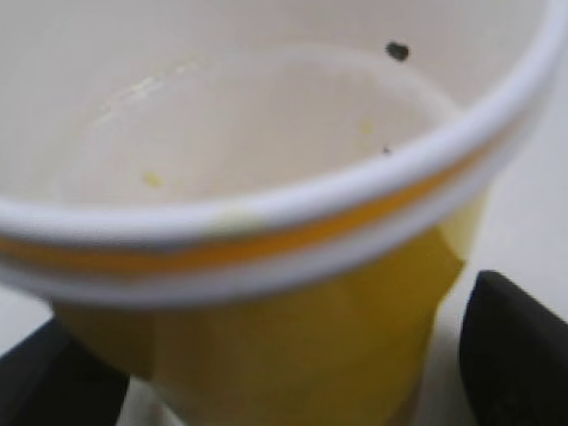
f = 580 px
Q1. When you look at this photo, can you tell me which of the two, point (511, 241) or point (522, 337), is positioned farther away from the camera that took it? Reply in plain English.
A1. Point (511, 241) is deeper.

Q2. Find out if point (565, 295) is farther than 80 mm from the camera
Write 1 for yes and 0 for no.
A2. 1

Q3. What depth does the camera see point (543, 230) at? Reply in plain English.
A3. Its depth is about 132 mm.

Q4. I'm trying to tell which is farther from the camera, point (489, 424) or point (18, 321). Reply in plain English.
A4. That would be point (18, 321).

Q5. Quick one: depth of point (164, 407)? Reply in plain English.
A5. The depth is 121 mm.

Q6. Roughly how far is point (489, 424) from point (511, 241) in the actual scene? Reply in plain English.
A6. 43 mm

